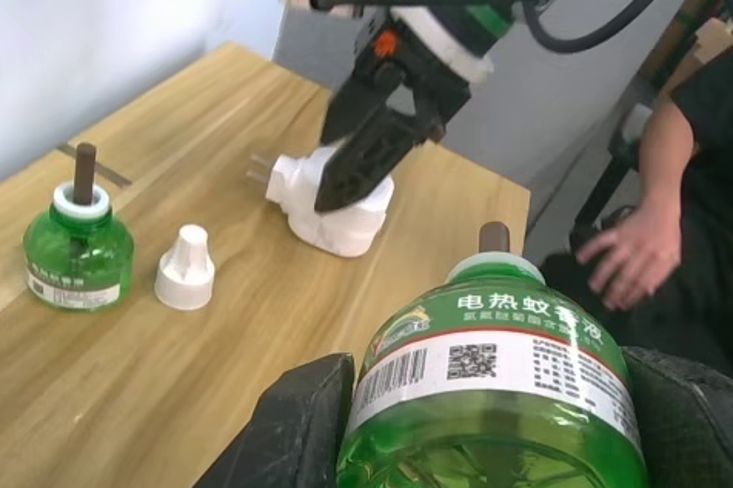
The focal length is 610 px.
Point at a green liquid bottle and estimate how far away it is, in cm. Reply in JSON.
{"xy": [492, 414], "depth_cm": 7.1}
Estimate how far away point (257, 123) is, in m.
0.442
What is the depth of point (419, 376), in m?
0.078
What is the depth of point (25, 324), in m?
0.261
